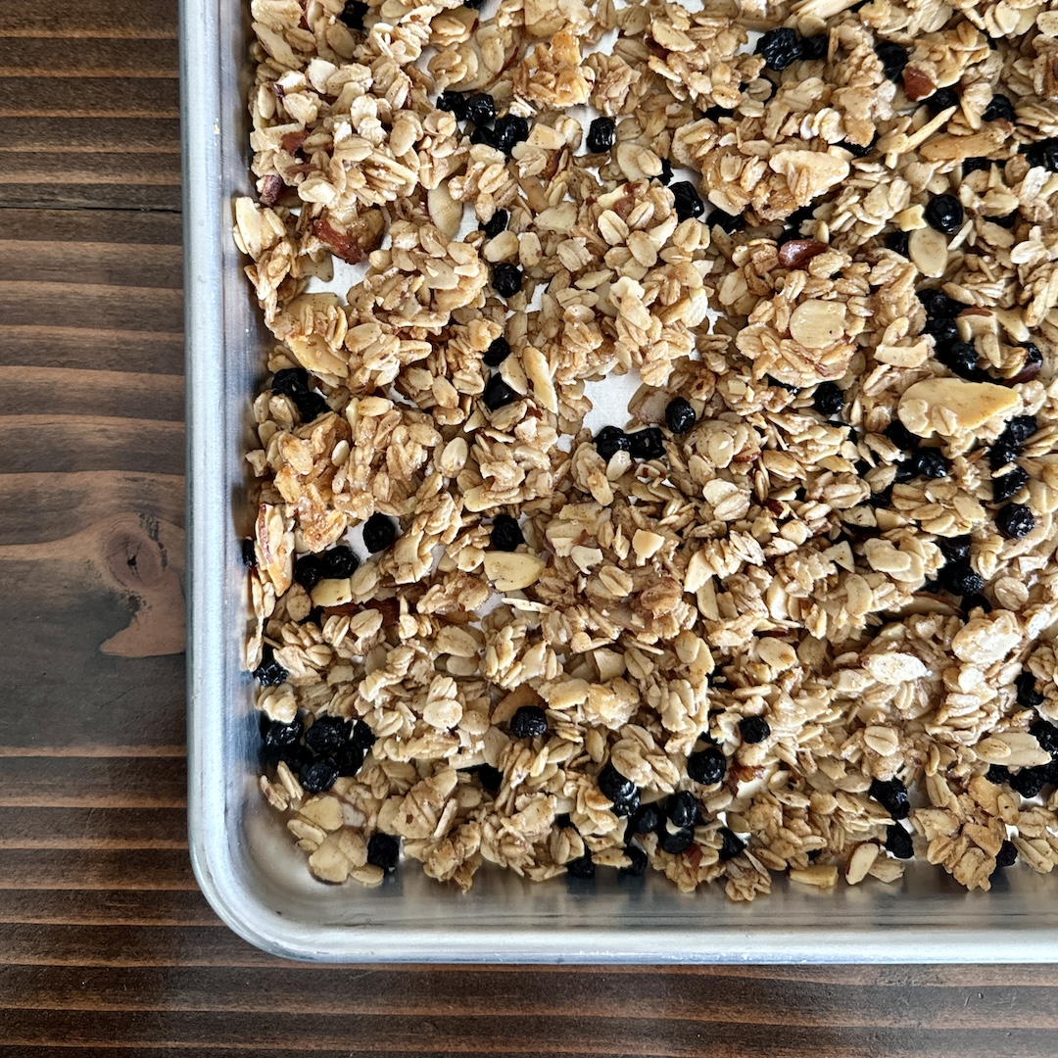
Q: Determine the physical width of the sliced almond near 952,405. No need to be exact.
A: 9 mm
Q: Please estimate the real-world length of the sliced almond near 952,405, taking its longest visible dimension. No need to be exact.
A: 22 mm
